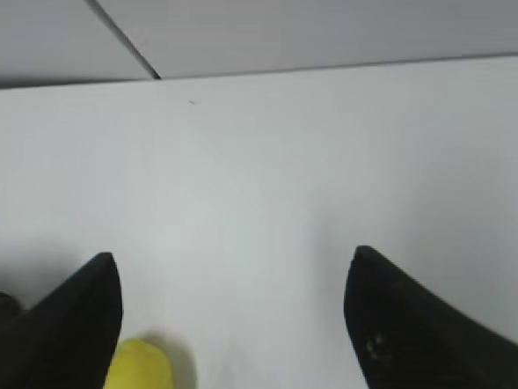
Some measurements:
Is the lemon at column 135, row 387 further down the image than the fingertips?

yes

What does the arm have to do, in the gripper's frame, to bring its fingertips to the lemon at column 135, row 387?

6.4 centimeters left / 16.2 centimeters down / 11.2 centimeters forward

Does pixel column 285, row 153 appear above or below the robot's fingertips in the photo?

above

